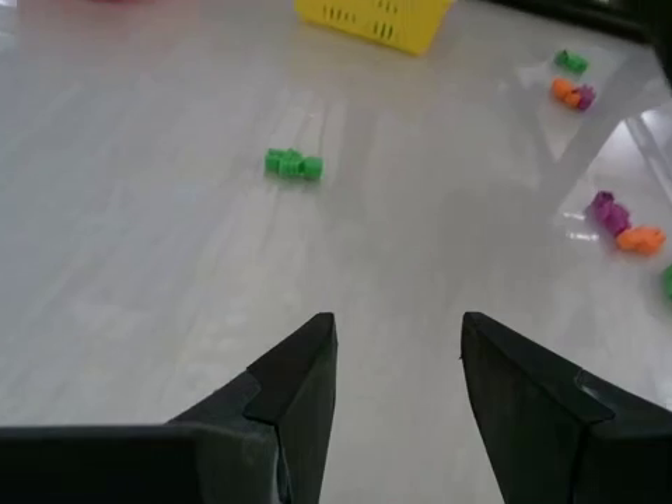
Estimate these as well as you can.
(1) Which is closer to the gripper's jaws: the yellow basket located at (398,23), or the small purple trinket located at (609,212)?
1) the yellow basket
2) the small purple trinket
Solution: 2) the small purple trinket
